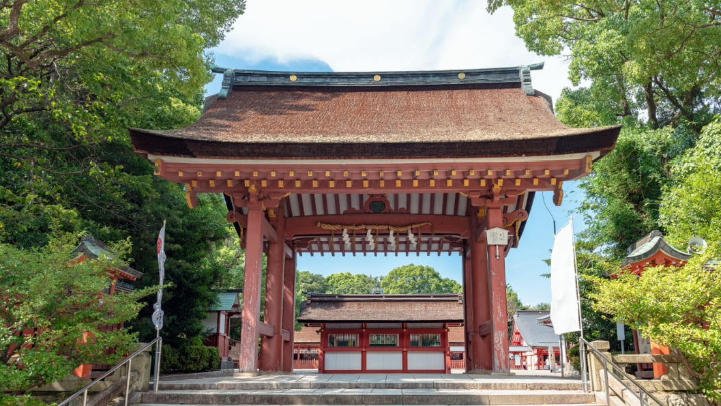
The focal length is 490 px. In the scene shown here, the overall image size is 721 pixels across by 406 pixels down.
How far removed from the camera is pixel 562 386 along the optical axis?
20.7ft

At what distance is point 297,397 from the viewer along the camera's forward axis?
6.09 meters

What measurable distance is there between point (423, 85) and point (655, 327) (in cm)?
851

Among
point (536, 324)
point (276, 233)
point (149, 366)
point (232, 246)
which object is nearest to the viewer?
point (149, 366)

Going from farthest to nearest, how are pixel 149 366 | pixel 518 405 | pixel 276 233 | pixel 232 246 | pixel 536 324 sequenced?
1. pixel 232 246
2. pixel 536 324
3. pixel 276 233
4. pixel 149 366
5. pixel 518 405

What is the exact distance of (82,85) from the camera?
11.7m

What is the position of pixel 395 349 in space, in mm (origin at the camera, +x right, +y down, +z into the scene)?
(1462, 6092, 20174)

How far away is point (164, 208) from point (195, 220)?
1.14 m

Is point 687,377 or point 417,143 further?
point 417,143

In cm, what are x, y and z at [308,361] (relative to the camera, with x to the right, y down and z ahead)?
(-292, 896, 2753)

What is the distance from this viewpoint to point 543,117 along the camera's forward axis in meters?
10.2

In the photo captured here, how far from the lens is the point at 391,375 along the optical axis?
8.90 metres

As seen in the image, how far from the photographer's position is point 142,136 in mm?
8360

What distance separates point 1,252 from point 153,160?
3352 millimetres

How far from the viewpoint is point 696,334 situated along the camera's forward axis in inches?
227

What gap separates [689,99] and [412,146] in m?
17.1

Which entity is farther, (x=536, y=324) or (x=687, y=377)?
(x=536, y=324)

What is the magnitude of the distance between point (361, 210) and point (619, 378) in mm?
6651

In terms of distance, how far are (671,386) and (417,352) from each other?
14.4 metres

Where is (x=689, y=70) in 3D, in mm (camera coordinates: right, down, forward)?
(10388, -4170, 14981)

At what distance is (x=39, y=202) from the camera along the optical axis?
1106 cm

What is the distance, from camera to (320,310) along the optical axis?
68.8 ft

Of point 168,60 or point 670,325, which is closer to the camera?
point 670,325
